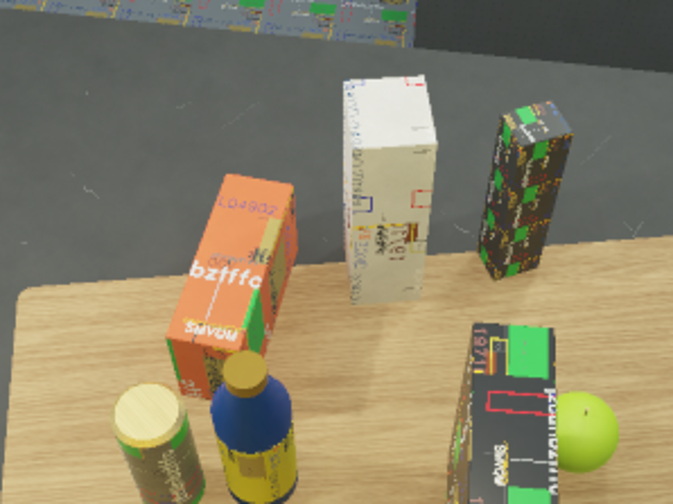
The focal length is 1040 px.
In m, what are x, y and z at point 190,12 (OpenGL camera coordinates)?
(-0.316, 0.520, -2.316)

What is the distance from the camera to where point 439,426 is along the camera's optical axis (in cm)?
87.2

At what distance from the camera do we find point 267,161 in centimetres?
105.3

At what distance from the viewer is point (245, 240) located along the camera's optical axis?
87.3cm

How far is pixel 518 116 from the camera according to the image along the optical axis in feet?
2.736

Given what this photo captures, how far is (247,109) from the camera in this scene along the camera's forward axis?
109.6cm

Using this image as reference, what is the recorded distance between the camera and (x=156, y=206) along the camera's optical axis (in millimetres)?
1019

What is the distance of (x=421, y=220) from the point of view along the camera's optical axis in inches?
33.66

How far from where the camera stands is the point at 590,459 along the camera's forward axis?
2.642ft

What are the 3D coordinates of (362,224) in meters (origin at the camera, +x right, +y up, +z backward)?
(0.021, 0.022, -0.853)

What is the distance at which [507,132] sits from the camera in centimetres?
83.4
